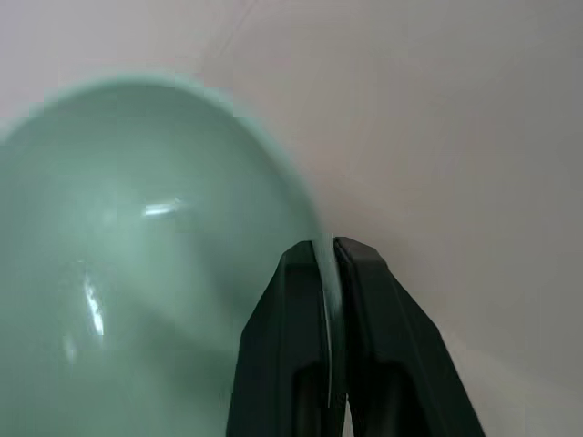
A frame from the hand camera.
Estimate the distance from the camera to the point at 136,323. Roughly is fine. Tell me briefly.
The scene depth at the point at 136,323 is 13 cm.
Does the gap between the lens and the point at 212,283 exceed 9 cm?
yes
How far apart are the point at 158,223 and the point at 136,323 in real space, point to point? Roughly is fine. Use a full sentence.
Measured in 3D, the distance from the point at 158,223 to the point at 136,323 is 4 cm.
Depth estimate for the point at 114,234, please. Roughly is fine. Use a full sentence.
The point at 114,234 lies at roughly 13 cm from the camera.
Can you see whether the point at 204,278 or the point at 303,269 is farther from the camera? Use a full sentence.
When the point at 204,278 and the point at 303,269 are compared by camera distance, the farther is the point at 204,278.
